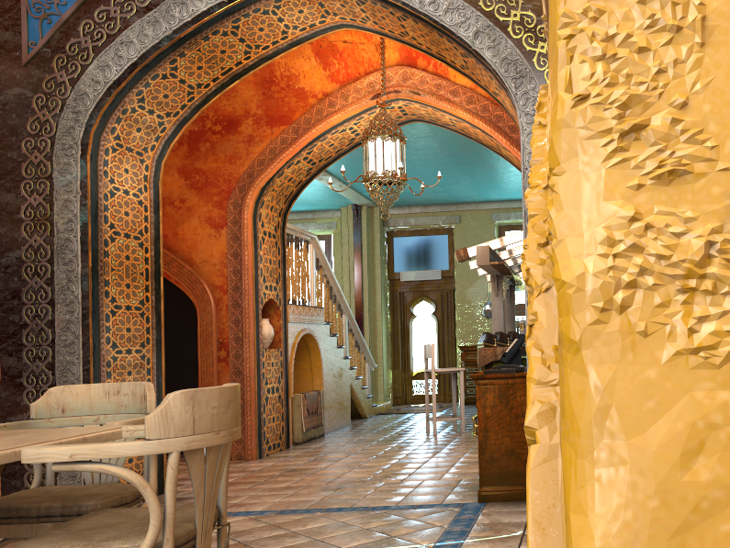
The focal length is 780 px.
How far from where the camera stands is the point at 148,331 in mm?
7926

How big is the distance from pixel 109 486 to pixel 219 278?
622 centimetres

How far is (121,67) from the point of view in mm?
7102

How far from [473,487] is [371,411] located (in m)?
8.32

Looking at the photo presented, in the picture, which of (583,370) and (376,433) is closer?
(583,370)

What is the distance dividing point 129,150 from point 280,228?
3594 mm

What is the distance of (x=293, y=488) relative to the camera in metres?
7.64

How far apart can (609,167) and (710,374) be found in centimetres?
13

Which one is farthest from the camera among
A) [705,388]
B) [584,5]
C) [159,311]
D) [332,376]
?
[332,376]

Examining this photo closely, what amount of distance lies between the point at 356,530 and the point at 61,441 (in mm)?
2887

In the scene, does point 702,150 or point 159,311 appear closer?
point 702,150

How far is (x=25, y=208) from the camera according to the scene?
733 cm

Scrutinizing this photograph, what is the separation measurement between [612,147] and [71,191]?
7156 millimetres

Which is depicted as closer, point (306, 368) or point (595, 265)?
point (595, 265)

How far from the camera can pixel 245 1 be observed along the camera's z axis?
23.1 ft

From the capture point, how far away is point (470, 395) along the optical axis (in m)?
16.6

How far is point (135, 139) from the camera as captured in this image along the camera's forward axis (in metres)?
7.78

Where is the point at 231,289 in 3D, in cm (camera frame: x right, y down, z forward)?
(-157, 21, 1025)

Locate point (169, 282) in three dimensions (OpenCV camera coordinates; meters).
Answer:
(-2.53, 0.13, 11.39)

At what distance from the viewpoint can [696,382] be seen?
16.2 inches

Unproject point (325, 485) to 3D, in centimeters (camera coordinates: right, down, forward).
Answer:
(-34, 203, 769)

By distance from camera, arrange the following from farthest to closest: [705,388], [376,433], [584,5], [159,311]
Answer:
[376,433] > [159,311] > [584,5] > [705,388]

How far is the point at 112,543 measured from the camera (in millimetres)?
2909
